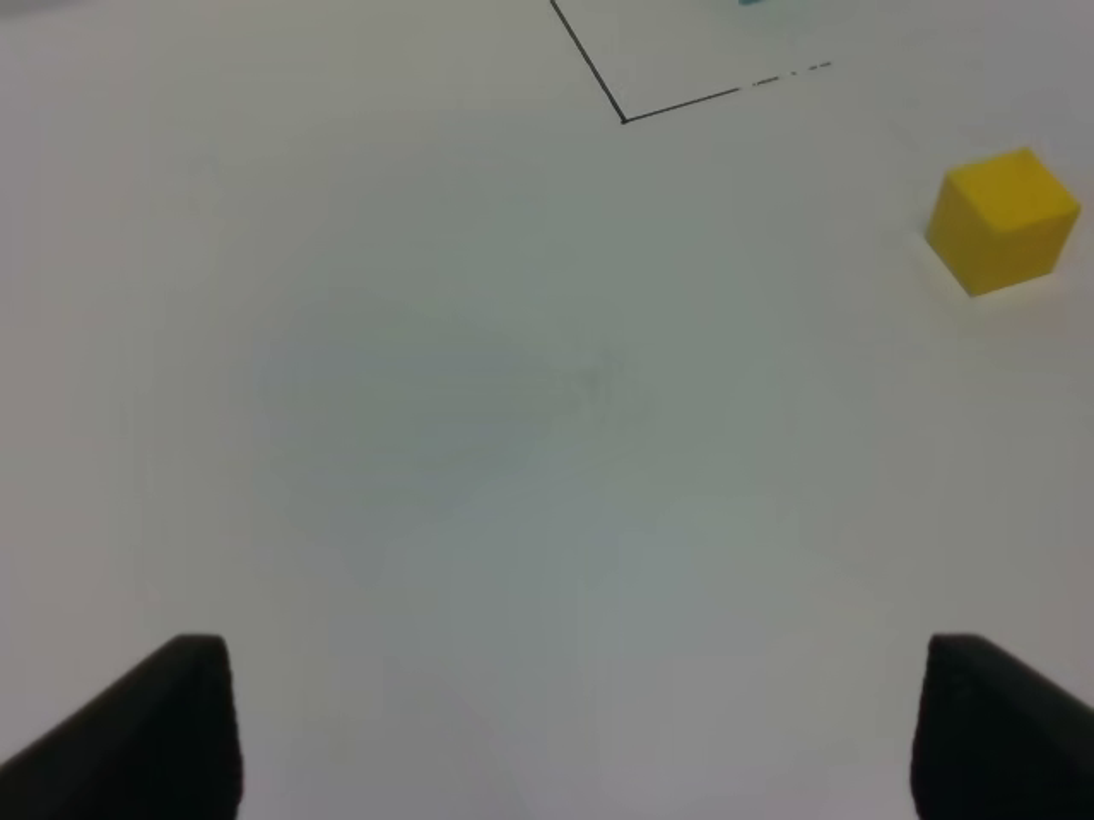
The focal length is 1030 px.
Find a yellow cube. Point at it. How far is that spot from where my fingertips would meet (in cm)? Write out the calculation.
Where the fingertips would meet: pixel (584, 668), depth ≈ 12.4 cm
Yellow cube: pixel (1004, 217), depth ≈ 41.4 cm
Ahead = object depth − fingertip depth = 41.4 − 12.4 = 29.0 cm
Right of the fingertips ≈ 17.4 cm
Down from the fingertips ≈ -10.9 cm
Distance = √(ahead² + right² + down²) = √(29.0² + 17.4² + (-10.9)²) = 35.5 cm
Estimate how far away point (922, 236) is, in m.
0.456
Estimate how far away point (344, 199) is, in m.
0.479
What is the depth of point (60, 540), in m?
0.378
